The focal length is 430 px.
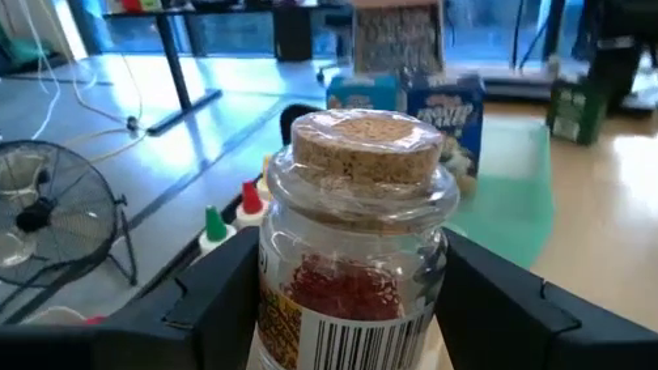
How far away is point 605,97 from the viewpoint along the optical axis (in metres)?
0.508

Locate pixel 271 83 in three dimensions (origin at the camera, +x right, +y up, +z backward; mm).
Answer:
(-474, 831, -3404)

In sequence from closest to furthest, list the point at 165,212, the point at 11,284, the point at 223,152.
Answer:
the point at 11,284 < the point at 165,212 < the point at 223,152

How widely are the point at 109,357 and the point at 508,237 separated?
1.393 ft

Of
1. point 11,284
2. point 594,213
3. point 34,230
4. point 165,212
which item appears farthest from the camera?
point 165,212

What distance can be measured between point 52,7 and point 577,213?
494.3 centimetres

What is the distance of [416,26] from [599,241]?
31.8cm

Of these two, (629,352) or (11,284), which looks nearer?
(629,352)

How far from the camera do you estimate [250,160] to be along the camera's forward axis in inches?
92.90

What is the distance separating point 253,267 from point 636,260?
0.405 metres

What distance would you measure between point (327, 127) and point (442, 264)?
3.7 centimetres

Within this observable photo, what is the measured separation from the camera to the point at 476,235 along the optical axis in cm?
42.1

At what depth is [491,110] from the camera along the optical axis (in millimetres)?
653

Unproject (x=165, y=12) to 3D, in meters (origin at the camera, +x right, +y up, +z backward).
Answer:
(-0.895, 0.944, -2.224)

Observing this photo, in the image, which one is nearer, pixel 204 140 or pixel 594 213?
pixel 594 213

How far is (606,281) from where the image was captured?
1.184ft

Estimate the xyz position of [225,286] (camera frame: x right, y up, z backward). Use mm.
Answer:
(-18, -17, -71)

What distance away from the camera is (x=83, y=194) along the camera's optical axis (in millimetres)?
1459

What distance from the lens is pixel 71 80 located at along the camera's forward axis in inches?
154.48

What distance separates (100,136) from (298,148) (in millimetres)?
3115

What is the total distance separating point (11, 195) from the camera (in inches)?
54.84

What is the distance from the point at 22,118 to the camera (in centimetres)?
315.1

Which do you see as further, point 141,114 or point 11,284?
point 141,114
